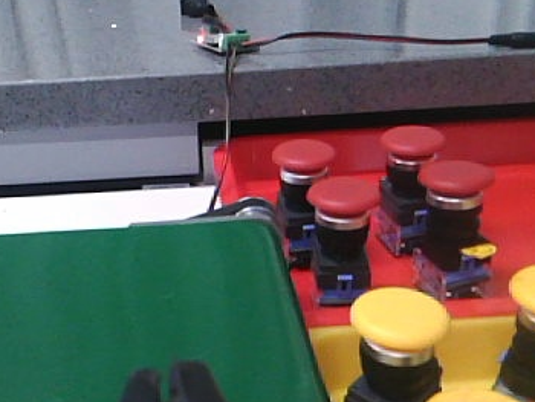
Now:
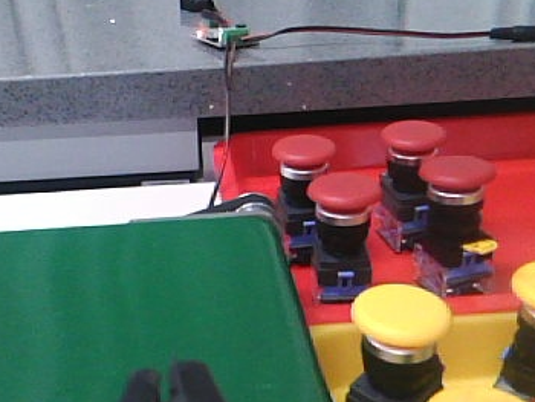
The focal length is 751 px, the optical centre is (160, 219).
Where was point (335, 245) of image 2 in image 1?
[334, 249]
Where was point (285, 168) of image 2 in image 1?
[285, 173]
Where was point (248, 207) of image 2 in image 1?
[248, 210]
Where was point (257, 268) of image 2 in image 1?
[256, 270]
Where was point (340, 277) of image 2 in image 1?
[339, 280]
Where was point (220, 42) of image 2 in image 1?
[221, 47]
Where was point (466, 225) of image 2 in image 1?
[465, 229]
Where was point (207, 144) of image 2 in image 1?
[207, 148]
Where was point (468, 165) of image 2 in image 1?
[467, 170]
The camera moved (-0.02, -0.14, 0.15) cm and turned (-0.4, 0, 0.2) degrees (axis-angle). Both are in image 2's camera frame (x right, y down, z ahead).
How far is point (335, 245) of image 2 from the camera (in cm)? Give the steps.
Same point in image 1: (334, 249)
Lens distortion: small
Corrected for the turn = (334, 249) rotated by (0.4, 0, -0.2) degrees = (334, 243)
Shift in y = 243 − 245 = -2 px, too small to triangulate
Estimated depth ≈ 39.9 cm
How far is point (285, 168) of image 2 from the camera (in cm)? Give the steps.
Same point in image 1: (285, 173)
Lens distortion: small
Corrected for the turn = (285, 173) rotated by (0.4, 0, -0.2) degrees = (285, 167)
Shift in y = 167 − 168 = -1 px, too small to triangulate
Estimated depth ≈ 44.7 cm
